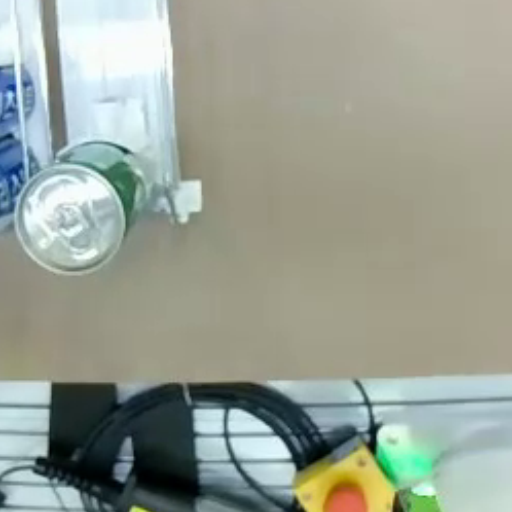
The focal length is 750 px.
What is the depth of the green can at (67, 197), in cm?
34.4
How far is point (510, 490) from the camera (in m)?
0.597
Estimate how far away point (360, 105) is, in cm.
44.9
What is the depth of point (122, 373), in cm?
51.9
